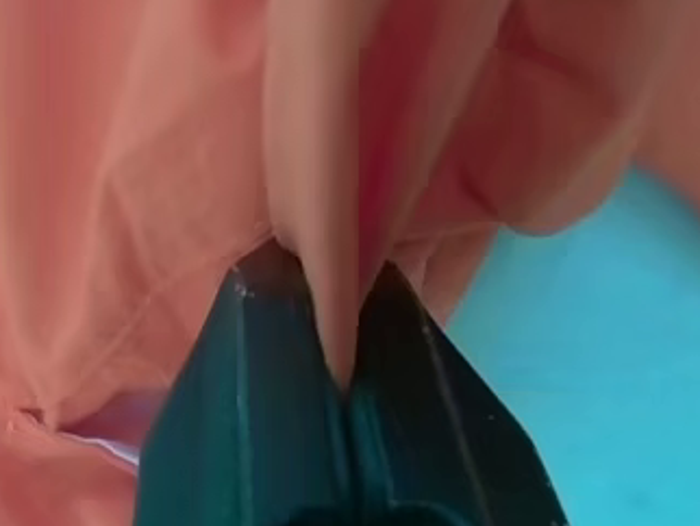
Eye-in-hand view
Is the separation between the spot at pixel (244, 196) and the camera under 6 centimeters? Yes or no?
no
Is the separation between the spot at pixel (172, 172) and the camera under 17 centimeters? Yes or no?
yes
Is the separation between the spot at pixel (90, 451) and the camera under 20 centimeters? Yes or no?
yes
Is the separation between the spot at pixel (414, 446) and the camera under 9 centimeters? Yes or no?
yes
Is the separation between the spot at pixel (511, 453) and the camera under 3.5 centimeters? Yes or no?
no
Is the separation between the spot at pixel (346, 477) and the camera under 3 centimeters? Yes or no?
no
